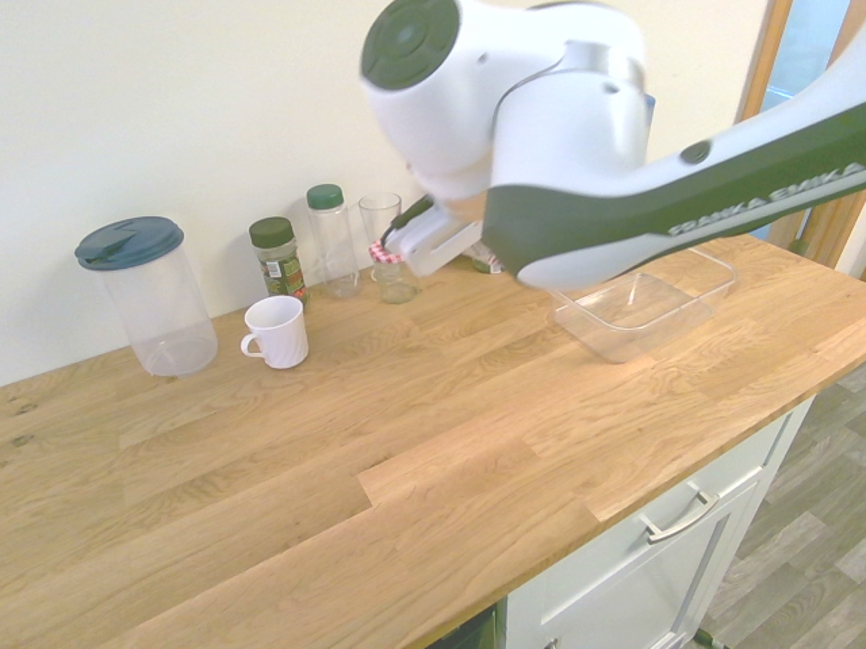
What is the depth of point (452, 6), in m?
0.303
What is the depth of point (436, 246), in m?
0.510
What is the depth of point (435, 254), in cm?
51.7
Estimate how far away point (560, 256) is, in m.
0.304
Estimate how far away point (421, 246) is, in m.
0.489
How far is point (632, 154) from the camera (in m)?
0.304
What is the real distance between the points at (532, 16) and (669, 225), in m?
0.152
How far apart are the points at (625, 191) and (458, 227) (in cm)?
23.7
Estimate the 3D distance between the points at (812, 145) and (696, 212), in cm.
5.4
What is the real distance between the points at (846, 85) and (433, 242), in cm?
33.2
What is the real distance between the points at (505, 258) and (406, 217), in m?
0.162
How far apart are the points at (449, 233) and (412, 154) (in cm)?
13.6
